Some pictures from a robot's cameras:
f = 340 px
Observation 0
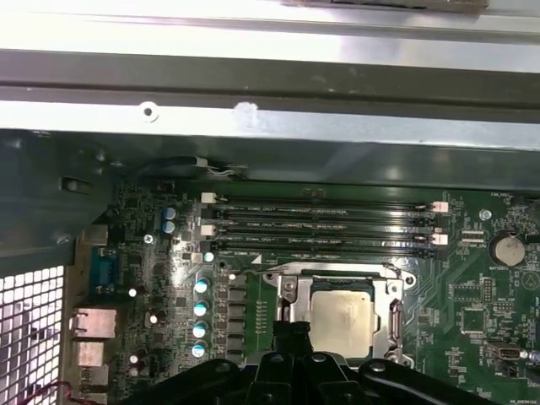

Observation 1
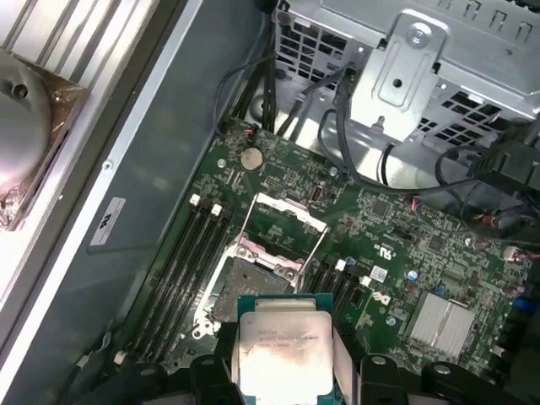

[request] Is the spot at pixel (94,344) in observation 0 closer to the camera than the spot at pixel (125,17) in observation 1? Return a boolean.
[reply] True
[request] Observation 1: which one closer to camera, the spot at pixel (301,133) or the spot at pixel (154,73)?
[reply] The spot at pixel (154,73)
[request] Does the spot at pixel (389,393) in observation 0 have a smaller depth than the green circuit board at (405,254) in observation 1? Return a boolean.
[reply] True
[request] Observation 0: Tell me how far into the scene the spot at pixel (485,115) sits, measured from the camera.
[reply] Approx. 79mm
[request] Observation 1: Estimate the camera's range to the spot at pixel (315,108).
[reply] Approx. 321mm
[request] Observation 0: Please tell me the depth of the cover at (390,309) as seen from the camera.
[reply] Approx. 218mm
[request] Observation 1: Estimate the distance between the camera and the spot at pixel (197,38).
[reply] Approx. 183mm
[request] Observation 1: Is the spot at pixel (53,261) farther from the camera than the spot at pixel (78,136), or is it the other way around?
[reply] The spot at pixel (78,136)
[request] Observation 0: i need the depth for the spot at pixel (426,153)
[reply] Approx. 138mm
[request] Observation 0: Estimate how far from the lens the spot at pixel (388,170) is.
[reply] Approx. 178mm
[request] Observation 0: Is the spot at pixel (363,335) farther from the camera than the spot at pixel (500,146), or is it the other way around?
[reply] The spot at pixel (363,335)
